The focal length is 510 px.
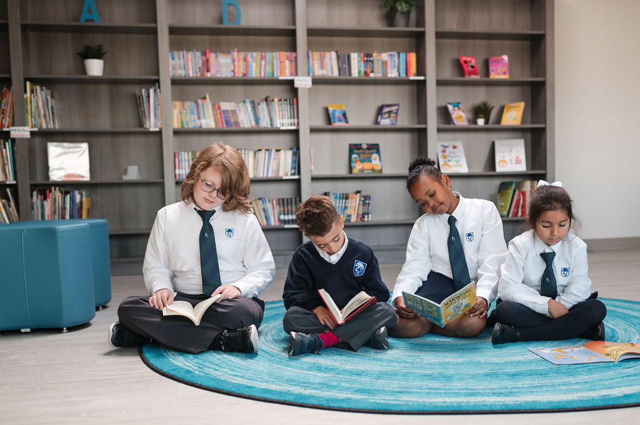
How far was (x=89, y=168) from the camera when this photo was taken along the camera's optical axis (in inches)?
161

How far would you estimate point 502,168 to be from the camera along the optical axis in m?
4.57

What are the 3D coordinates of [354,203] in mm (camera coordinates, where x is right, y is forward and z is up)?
(289, 4309, 80)

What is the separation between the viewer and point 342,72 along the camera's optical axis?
13.9 ft

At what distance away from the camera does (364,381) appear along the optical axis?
62.3 inches

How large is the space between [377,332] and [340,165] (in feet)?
8.82

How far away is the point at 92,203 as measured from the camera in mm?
4219

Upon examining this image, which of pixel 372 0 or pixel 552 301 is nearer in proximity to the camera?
pixel 552 301

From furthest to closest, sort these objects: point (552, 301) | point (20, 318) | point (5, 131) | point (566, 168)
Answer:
point (566, 168), point (5, 131), point (20, 318), point (552, 301)

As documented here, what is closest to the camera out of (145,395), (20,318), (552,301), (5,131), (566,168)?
(145,395)

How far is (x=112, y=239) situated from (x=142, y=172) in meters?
0.62

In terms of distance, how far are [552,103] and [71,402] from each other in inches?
170

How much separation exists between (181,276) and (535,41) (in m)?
3.95

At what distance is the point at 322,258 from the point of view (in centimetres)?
201

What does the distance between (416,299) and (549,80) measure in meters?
3.40

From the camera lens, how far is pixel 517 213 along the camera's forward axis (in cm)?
450

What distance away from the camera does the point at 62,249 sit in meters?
2.30

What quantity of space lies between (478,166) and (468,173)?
39 centimetres

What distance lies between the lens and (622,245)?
16.1 feet

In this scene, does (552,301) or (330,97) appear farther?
(330,97)

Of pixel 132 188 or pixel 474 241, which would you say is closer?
pixel 474 241

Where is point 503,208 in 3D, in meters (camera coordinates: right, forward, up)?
(1.65, 4.55, 0.03)

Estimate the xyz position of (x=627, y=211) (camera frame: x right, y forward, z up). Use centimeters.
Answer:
(300, 495, 1)
